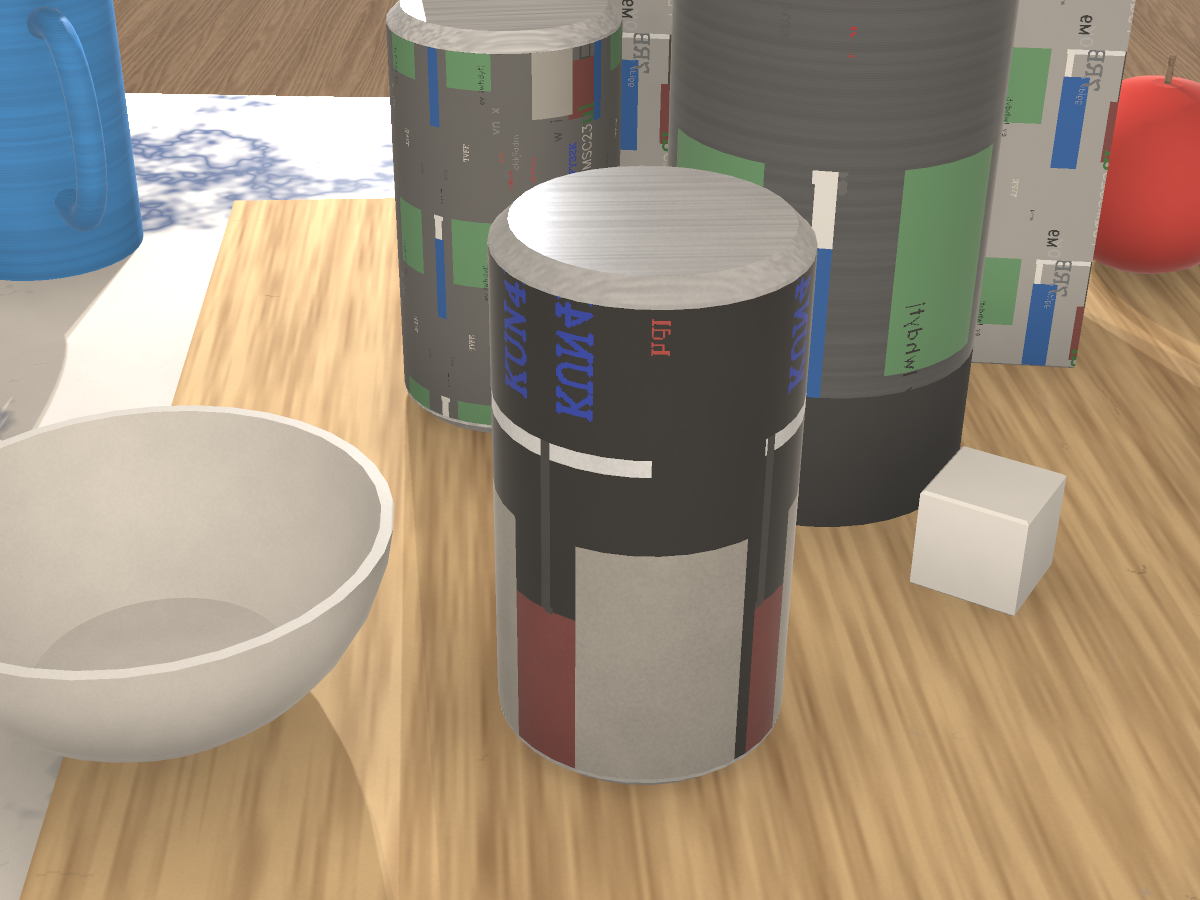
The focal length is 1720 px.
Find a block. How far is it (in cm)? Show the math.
Location: (987, 529)
Opposite edges: (965, 600), (1006, 458)
Span in pixels = √((1006 − 965)² + (600 − 458)²) = 148 px
Actual span ≈ 3.9 cm
Distance = focal length × actual span ÷ span in pixels = 1720 × 3.9 ÷ 148 = 45.3 cm
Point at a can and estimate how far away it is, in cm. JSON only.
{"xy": [646, 464], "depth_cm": 33.3}
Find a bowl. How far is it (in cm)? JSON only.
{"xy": [178, 576], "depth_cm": 43.2}
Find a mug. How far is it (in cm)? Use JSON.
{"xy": [42, 146], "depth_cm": 59.1}
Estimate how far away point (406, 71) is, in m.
0.469
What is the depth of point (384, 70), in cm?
301.4
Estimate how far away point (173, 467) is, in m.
0.435
